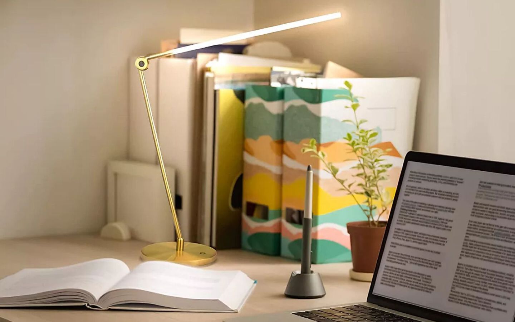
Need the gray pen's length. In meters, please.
About 0.16 m.
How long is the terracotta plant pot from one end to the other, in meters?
About 0.08 m.
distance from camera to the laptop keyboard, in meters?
About 1.54 m.
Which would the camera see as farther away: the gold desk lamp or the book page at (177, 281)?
The gold desk lamp.
